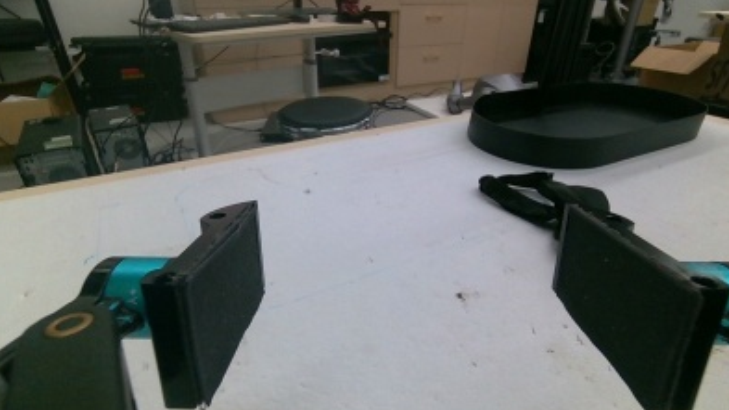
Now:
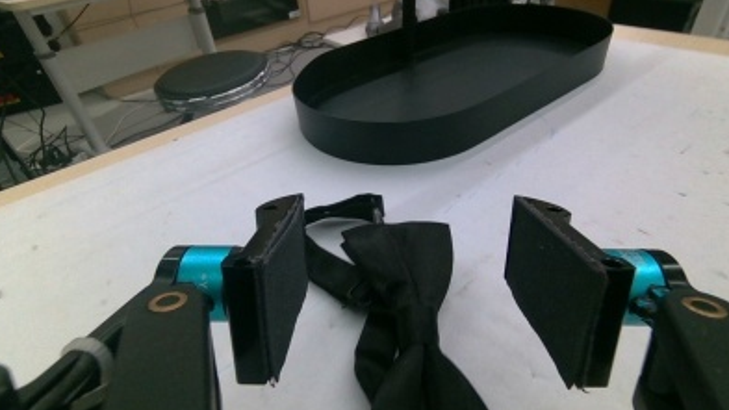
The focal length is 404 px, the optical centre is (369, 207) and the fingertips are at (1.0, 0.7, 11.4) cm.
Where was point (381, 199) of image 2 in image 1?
[549, 176]
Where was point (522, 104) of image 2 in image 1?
[635, 146]
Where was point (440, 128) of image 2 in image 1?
[581, 148]
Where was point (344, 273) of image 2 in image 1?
[543, 210]
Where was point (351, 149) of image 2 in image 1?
[514, 152]
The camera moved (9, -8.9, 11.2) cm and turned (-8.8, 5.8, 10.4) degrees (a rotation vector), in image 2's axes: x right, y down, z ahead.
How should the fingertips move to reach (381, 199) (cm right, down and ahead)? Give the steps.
Match in image 1: (549, 176)
Lens distortion: small
Without the rotation = (549, 176) rotated by (8.8, -5.8, -10.4) degrees = (493, 87)
Parallax in x = 493 - 381 = 112 px
Pixels from centre = 493 - 369 = 124 px
Depth = (focal length * move right - pixels from centre * move ahead) / parallax = (404 * 9 - 124 * 11.2) / 112 = (3636 - 1388.8) / 112 = 2247.2 / 112 = 20.1 cm
Right of the camera = (x - centre x) * depth / focal length = (381 - 369) * 20.1 / 404 = 0.6 cm
Down from the camera = (y - centre y) * depth / focal length = (199 - 207) * 20.1 / 404 = -0.4 cm
Offset = (right, down, depth) - fingertips = (0.6, -0.4, 20.1) - (1.0, 0.7, 11.4) = (-0.4, -1.1, 8.7) cm
Between the fingers? no
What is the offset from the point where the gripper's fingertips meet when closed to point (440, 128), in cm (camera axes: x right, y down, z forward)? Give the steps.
Match in image 1: (581, 148)
Lens distortion: small
Without the rotation = (581, 148) rotated by (8.8, -5.8, -10.4) degrees = (520, 53)
Parallax in x = 520 - 440 = 80 px
Pixels from centre = 520 - 369 = 151 px
Depth = (focal length * move right - pixels from centre * move ahead) / parallax = (404 * 9 - 151 * 11.2) / 80 = (3636 - 1691.2) / 80 = 1944.8 / 80 = 24.3 cm
Right of the camera = (x - centre x) * depth / focal length = (440 - 369) * 24.3 / 404 = 4.3 cm
Down from the camera = (y - centre y) * depth / focal length = (128 - 207) * 24.3 / 404 = -4.8 cm
Offset = (right, down, depth) - fingertips = (4.3, -4.8, 24.3) - (1.0, 0.7, 11.4) = (3.3, -5.5, 12.9) cm
Between the fingers? no
